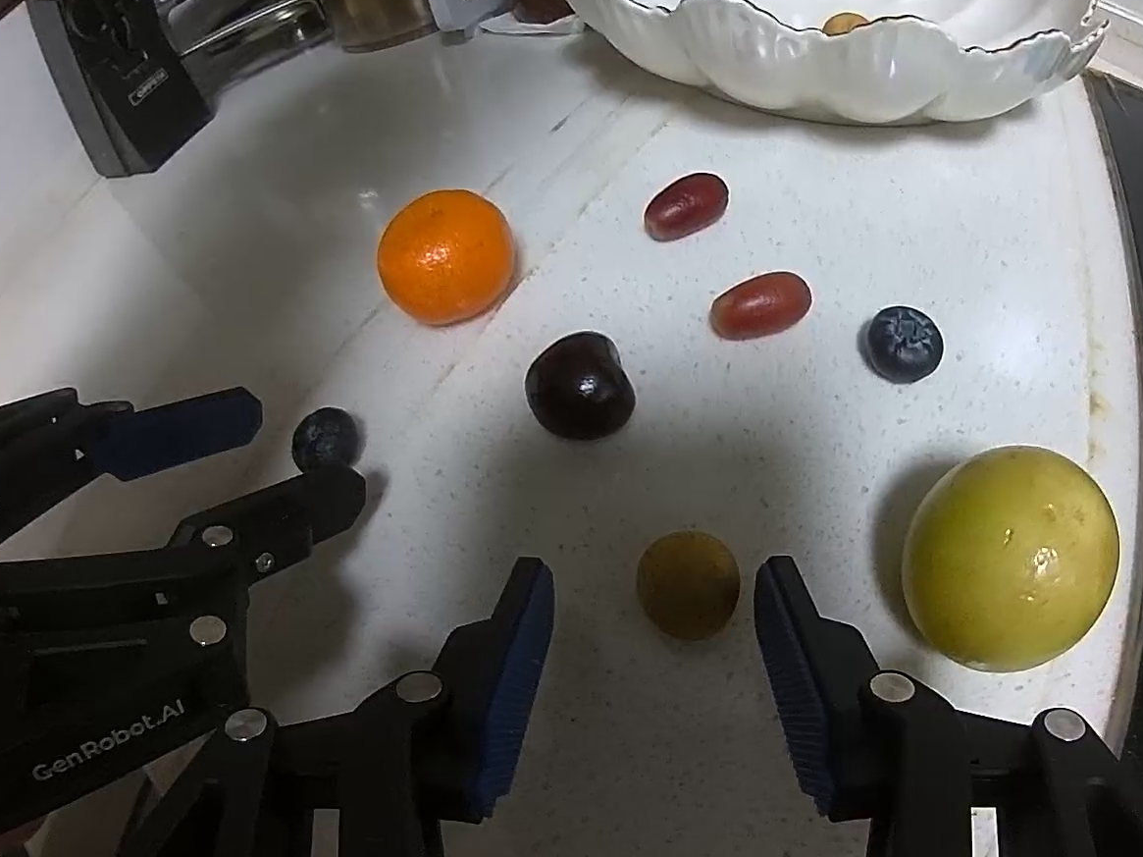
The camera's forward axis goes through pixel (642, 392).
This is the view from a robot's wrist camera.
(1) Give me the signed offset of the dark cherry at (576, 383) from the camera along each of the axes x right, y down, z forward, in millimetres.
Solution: (-19, -6, 148)
